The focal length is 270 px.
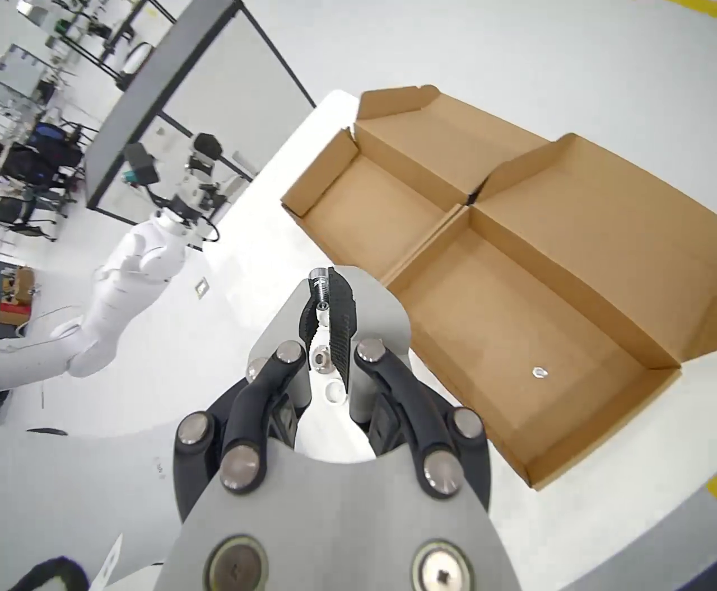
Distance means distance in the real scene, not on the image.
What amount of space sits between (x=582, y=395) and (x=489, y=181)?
32.0cm

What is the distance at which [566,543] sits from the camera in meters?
0.298

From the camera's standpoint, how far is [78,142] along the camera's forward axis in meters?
3.015

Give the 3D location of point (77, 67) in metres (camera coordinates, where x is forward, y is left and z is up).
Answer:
(3.510, 3.804, 3.161)

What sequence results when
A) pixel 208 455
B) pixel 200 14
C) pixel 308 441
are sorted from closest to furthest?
pixel 208 455, pixel 308 441, pixel 200 14

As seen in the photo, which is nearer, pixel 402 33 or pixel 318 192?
pixel 318 192

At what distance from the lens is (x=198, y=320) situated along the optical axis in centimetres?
190.9

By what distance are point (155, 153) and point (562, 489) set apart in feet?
3.715

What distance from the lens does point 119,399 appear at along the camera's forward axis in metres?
2.198

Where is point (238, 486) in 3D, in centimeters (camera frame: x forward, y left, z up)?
(5.3, 2.1, -4.0)

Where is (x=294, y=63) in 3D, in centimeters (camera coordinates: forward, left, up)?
(204.1, 37.2, 174.9)

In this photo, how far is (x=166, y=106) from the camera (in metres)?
0.702

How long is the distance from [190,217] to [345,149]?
34.8 centimetres

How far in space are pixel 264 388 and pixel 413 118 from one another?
2.202 ft

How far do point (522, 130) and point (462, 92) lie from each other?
1064mm

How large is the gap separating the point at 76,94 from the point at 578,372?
5.941m

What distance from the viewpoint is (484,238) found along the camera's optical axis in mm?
437

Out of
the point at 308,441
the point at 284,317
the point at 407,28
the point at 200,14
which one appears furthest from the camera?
the point at 407,28

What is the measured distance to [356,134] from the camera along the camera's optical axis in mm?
574

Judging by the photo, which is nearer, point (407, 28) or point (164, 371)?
point (407, 28)

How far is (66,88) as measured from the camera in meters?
3.393

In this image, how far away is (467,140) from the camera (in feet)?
1.701
